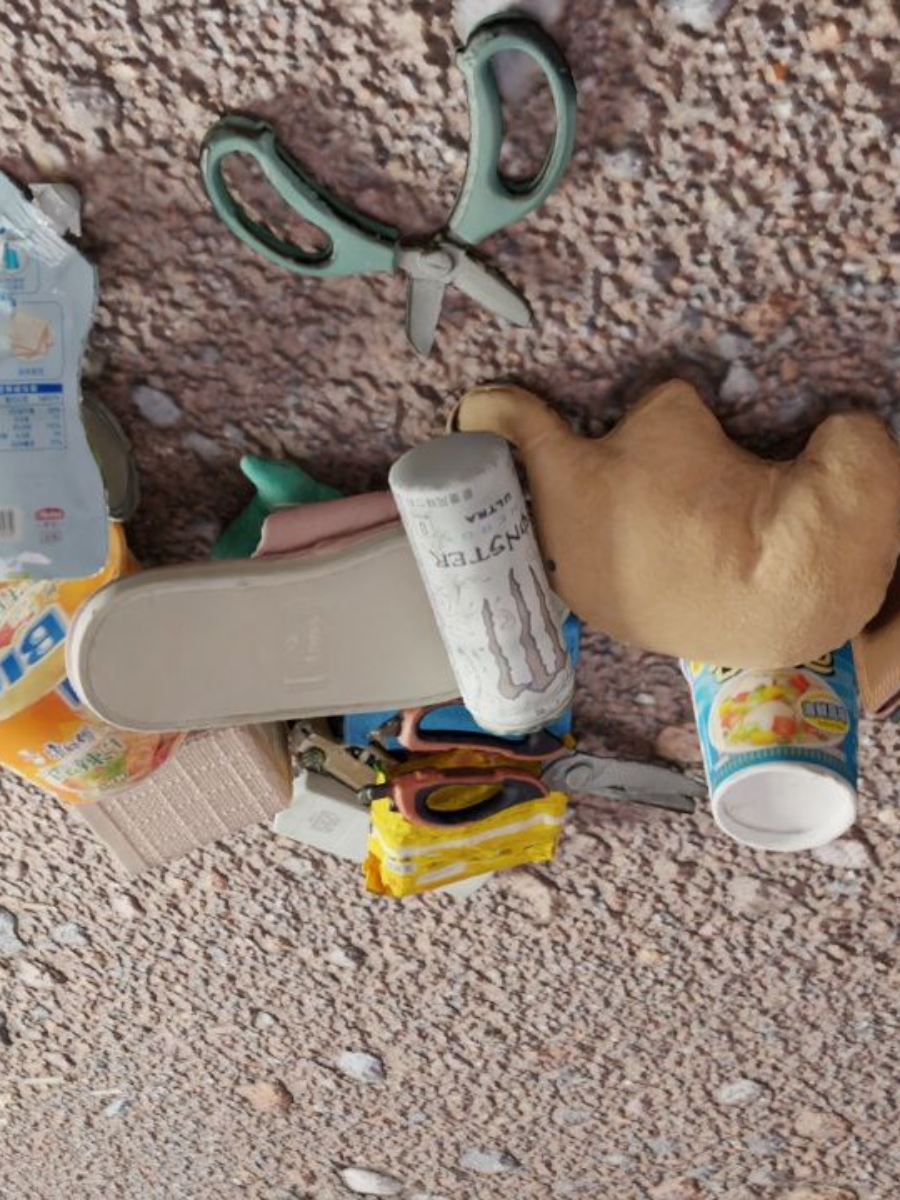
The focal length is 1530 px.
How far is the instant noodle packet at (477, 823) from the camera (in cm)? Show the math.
Edges: (367, 845), (567, 794)
True size parallel to the image plane ≈ 12.5 cm
Size in the image = √((567 - 367)² + (845 - 794)²) = 206 px
Depth = focal length · true size / size in the image = 1530 · 12.5 / 206 = 92.8 cm
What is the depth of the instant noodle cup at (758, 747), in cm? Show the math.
Edges: (768, 669), (768, 850)
True size parallel to the image plane ≈ 9.4 cm
Size in the image = 850 - 669 = 181 px
Depth = focal length · true size / size in the image = 1530 · 9.4 / 181 = 79.5 cm
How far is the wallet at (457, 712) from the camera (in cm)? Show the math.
Edges: (340, 739), (580, 632)
True size parallel to the image plane ≈ 15.0 cm
Size in the image = √((580 - 340)² + (739 - 632)²) = 263 px
Depth = focal length · true size / size in the image = 1530 · 15.0 / 263 = 87.3 cm
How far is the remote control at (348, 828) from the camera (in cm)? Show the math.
Edges: (291, 802), (490, 878)
True size parallel to the image plane ≈ 14.0 cm
Size in the image = √((490 - 291)² + (878 - 802)²) = 213 px
Depth = focal length · true size / size in the image = 1530 · 14.0 / 213 = 100.6 cm
